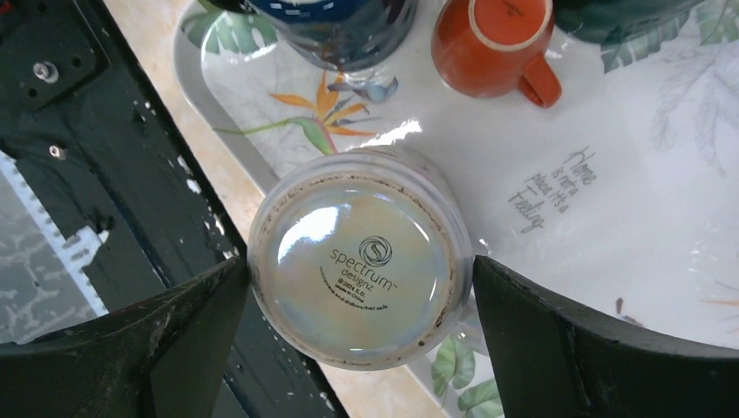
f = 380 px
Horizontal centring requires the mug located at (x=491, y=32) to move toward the left.
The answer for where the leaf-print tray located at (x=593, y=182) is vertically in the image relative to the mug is down.
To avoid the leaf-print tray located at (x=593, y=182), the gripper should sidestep left.
